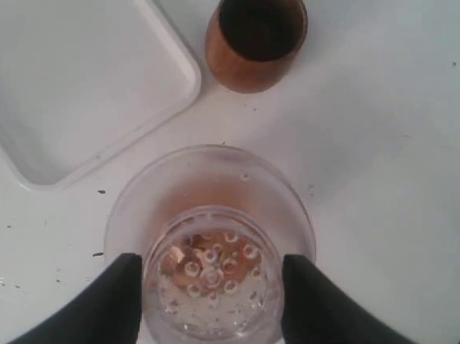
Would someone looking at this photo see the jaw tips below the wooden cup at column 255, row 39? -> Yes.
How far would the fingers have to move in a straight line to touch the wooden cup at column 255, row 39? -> Approximately 239 millimeters.
